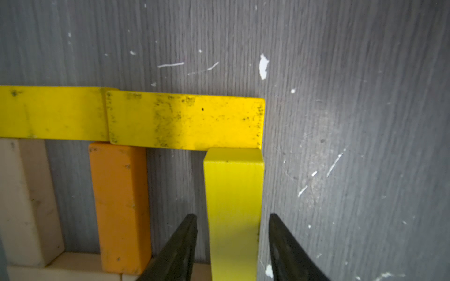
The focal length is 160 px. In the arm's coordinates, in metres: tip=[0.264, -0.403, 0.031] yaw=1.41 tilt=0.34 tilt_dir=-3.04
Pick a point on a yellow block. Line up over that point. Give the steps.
Yellow block: at (233, 190)
Spot straight below the gripper: (228, 224)
Gap right in the image ~ 0.004 m
Gap up in the image ~ 0.027 m
Image right, in the arm's axes = (cos(yaw), sin(yaw)) = (cos(1.41), sin(1.41)) = (0.160, 0.987)
Image up, in the arm's axes = (-sin(yaw), cos(yaw)) = (-0.987, 0.160)
Move = gap right * image right + gap up * image up = 0.004 * (0.160, 0.987) + 0.027 * (-0.987, 0.160) = (-0.026, 0.008) m
New position = tip + move = (0.264, -0.403) + (-0.026, 0.008) = (0.238, -0.395) m
Distance to move = sqrt((-0.026)**2 + 0.008**2) = 0.027 m
Lined up before moving (within 0.02 m)? 0.027 >= 0.02, so no
